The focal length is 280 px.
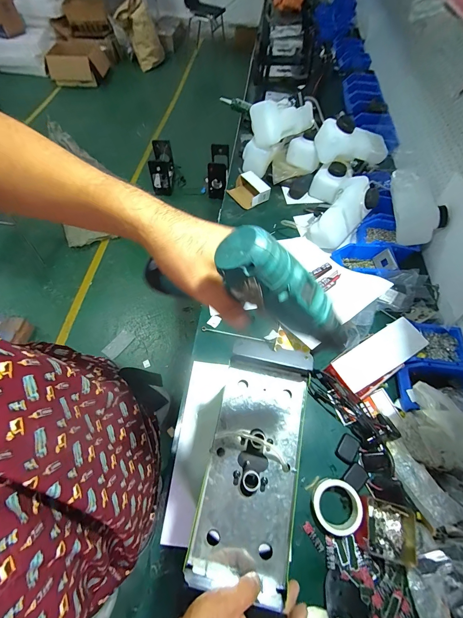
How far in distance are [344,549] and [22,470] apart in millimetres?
657

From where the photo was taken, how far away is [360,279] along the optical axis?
2.579 ft

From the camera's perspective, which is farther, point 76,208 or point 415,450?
point 415,450

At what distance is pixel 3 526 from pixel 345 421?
2.305 ft

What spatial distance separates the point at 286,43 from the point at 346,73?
1.570 ft

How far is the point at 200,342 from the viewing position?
2.630 feet

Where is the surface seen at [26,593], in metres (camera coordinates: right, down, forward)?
(-0.129, 0.179, 0.173)

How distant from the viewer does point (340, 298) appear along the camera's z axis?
0.767m

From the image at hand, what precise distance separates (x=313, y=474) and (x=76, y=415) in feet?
1.891

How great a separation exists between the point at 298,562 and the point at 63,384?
611mm

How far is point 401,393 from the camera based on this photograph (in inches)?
28.25

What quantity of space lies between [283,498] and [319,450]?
29.8 cm

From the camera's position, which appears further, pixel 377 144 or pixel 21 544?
pixel 377 144

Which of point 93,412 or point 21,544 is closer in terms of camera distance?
point 21,544

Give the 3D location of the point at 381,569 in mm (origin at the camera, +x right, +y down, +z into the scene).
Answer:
(300, 521, 551)

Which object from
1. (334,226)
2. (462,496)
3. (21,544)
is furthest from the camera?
(334,226)

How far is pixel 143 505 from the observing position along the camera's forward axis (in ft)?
1.163

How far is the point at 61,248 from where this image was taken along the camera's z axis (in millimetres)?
1805

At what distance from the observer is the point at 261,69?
5.309 ft

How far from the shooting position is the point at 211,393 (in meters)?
0.716

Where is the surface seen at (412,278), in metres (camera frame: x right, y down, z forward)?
(0.565, -0.096, 0.861)

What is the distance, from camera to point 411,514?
0.567m

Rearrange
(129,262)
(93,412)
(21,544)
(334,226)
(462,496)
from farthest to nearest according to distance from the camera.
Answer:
(129,262), (334,226), (462,496), (93,412), (21,544)
